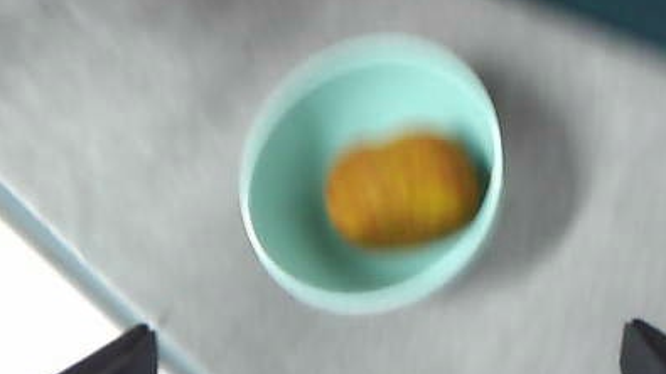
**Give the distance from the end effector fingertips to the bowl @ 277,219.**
Approximately 23.1 cm.

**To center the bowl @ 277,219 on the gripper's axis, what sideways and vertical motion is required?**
Left by 5.2 cm; down by 7.8 cm.

